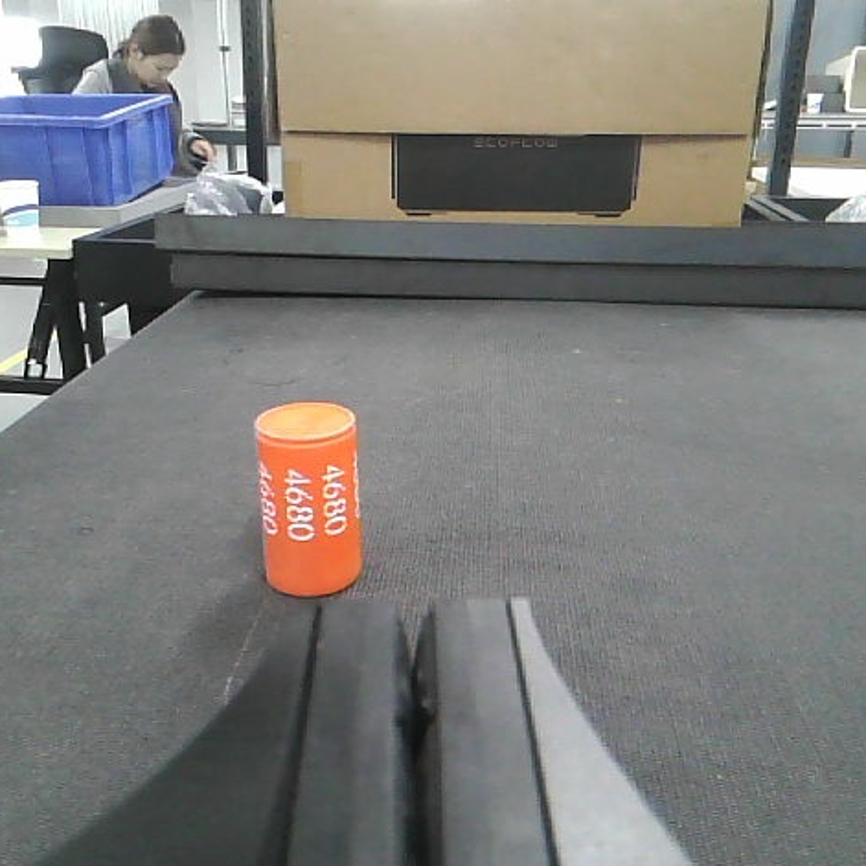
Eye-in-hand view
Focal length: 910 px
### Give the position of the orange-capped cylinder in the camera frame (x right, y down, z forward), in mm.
(-41, 34, 400)

